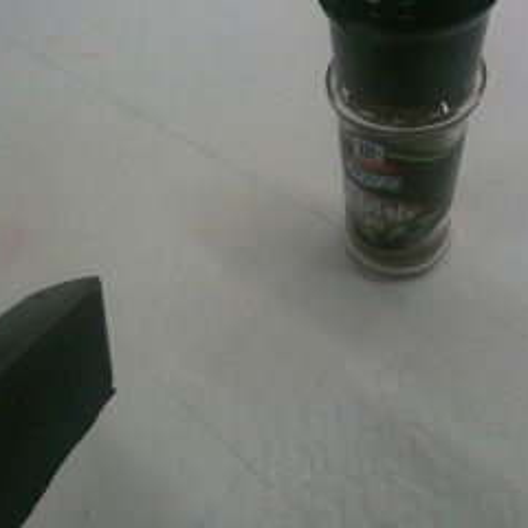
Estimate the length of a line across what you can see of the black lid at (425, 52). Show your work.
Physical span ≈ 3.4 cm
Edge pixels: (335, 52), (480, 52)
Span in pixels = 480 − 335 = 145 px
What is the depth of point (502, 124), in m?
0.22
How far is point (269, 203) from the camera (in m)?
0.21
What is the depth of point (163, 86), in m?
0.27
